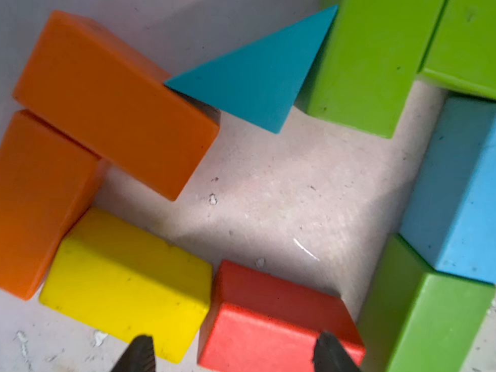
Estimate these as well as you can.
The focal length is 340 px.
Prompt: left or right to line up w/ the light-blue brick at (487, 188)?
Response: Right

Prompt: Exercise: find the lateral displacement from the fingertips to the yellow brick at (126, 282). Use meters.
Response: Left: 0.039 meters

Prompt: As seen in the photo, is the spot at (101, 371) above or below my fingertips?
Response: Below

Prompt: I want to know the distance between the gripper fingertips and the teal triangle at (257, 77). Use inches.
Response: 2.7 inches

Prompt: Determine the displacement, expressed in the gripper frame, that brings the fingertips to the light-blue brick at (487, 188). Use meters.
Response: Right: 0.085 meters; up: 0.022 meters; forward: 0.033 meters

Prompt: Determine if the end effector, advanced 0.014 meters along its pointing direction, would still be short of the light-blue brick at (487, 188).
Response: Yes

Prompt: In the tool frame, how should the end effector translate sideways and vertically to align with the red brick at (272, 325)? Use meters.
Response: Right: 0.014 meters; down: 0.029 meters

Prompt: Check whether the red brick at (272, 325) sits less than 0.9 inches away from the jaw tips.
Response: No

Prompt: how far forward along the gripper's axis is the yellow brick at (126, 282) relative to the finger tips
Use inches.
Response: 1.0 inches

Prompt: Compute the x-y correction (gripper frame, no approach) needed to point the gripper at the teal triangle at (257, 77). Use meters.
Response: Right: 0.007 meters; up: 0.057 meters

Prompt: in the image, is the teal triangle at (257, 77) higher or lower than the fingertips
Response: Higher

